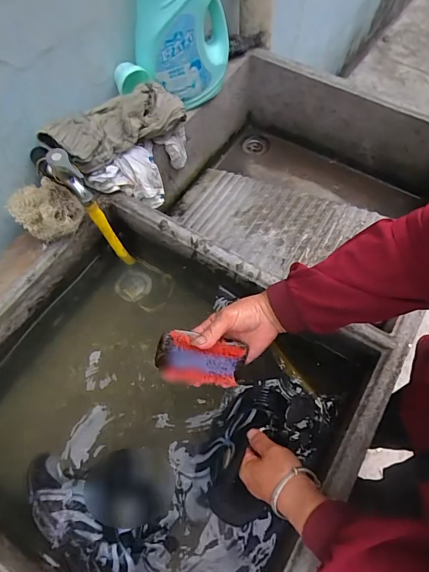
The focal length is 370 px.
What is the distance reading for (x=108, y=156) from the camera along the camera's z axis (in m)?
0.599

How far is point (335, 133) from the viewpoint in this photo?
0.812 meters

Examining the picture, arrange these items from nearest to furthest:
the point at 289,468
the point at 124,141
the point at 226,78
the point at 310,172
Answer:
the point at 289,468, the point at 124,141, the point at 226,78, the point at 310,172

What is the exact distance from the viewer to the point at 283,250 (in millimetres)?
675

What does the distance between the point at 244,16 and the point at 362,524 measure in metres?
0.878

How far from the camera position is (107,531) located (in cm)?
48.1

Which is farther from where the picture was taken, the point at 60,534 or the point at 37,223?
the point at 37,223

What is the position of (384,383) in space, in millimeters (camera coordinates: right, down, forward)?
(223, 128, 487)

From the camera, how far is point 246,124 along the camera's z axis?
2.992 ft

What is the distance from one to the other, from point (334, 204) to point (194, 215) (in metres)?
0.279

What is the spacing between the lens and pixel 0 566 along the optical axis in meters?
0.412

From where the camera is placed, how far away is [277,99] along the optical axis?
2.748 ft

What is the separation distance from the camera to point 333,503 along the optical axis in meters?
0.363

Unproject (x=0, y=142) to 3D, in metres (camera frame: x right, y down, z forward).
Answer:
(-0.300, -0.202, 0.529)

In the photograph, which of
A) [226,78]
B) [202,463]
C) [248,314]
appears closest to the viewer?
[248,314]

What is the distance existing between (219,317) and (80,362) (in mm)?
321

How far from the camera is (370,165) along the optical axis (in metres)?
0.834

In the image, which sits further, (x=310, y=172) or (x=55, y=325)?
(x=310, y=172)

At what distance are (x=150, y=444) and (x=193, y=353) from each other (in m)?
0.173

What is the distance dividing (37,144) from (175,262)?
0.276 m

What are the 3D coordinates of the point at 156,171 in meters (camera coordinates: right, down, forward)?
(-0.102, -0.203, 0.661)

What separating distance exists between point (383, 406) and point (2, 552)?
19.00 inches
